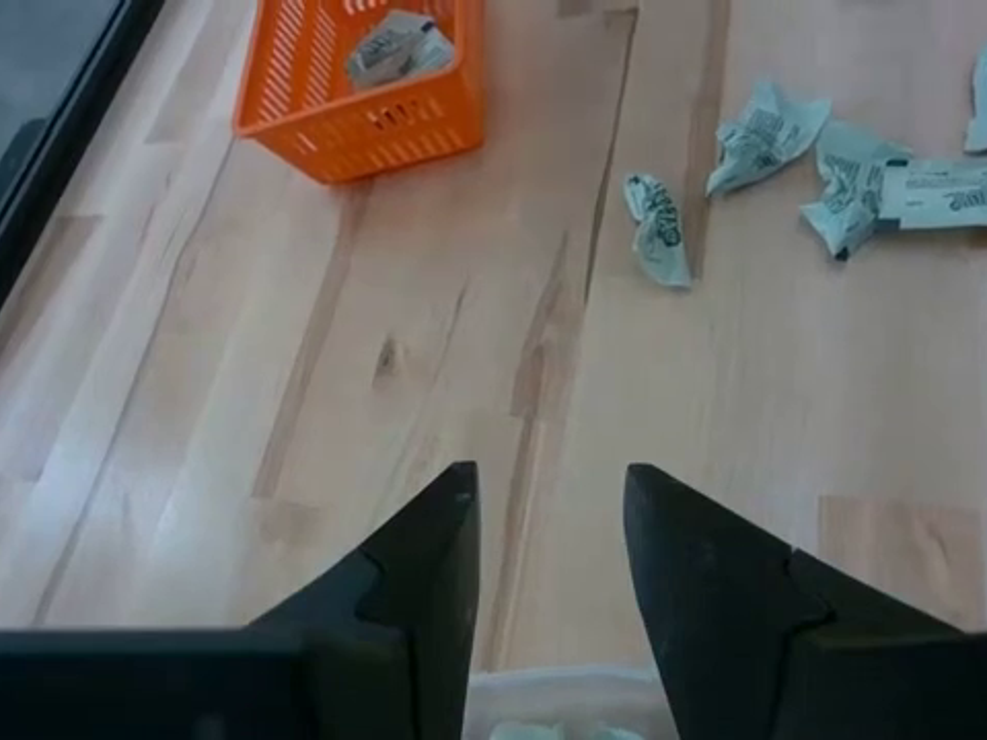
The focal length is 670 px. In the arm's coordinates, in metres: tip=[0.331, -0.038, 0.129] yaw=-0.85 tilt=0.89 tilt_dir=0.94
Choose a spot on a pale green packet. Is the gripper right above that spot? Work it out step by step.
Pale green packet: at (854, 153)
Where the gripper would land: (629, 619)
Error right in the picture ≈ 0.102 m
Error up in the picture ≈ 0.160 m
Picture right, in the arm's axes = (cos(yaw), sin(yaw)) = (cos(-0.85), sin(-0.85)) = (0.660, -0.751)
Picture up, in the arm's axes = (-sin(yaw), cos(yaw)) = (0.751, 0.660)
Move = error right × picture right + error up × picture up = 0.102 × (0.660, -0.751) + 0.160 × (0.751, 0.660) = (0.187, 0.029) m
Goal = tip + move = (0.331, -0.038) + (0.187, 0.029) = (0.518, -0.009) m
Distance to move = √(0.187² + 0.029²) = 0.189 m
Lined up (within 0.02 m)? 0.189 ≥ 0.02, so no
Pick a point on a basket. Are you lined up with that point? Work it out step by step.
Basket: at (348, 132)
Where the gripper would land: (629, 619)
Error right in the picture ≈ -0.101 m
Error up in the picture ≈ 0.207 m
Picture right, in the arm's axes = (cos(yaw), sin(yaw)) = (cos(-0.85), sin(-0.85)) = (0.660, -0.751)
Picture up, in the arm's axes = (-sin(yaw), cos(yaw)) = (0.751, 0.660)
Move = error right × picture right + error up × picture up = -0.101 × (0.660, -0.751) + 0.207 × (0.751, 0.660) = (0.089, 0.212) m
Goal = tip + move = (0.331, -0.038) + (0.089, 0.212) = (0.420, 0.174) m
Distance to move = √(0.089² + 0.212²) = 0.230 m
Lined up (within 0.02 m)? 0.230 ≥ 0.02, so no
